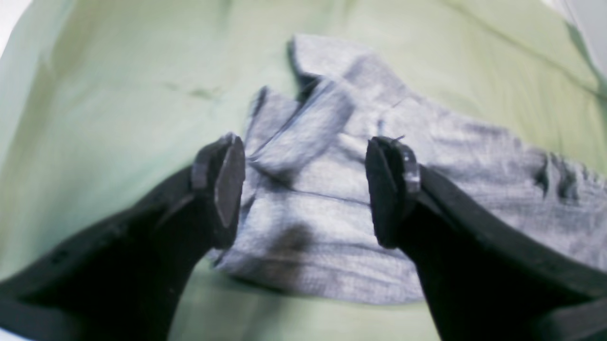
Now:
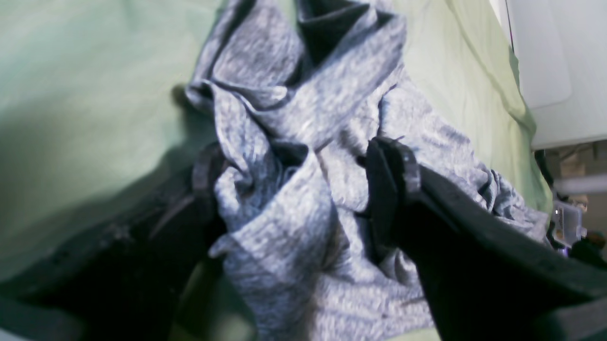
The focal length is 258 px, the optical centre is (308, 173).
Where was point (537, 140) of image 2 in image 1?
out of view
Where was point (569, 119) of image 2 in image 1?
out of view
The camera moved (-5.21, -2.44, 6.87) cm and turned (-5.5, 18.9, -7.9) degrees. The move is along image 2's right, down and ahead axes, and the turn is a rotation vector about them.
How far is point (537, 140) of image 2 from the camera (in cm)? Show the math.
Same point in image 1: out of view, so can't triangulate
Estimated depth ≈ 60.5 cm
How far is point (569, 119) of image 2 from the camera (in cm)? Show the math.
Same point in image 1: out of view, so can't triangulate
Estimated depth ≈ 56.4 cm
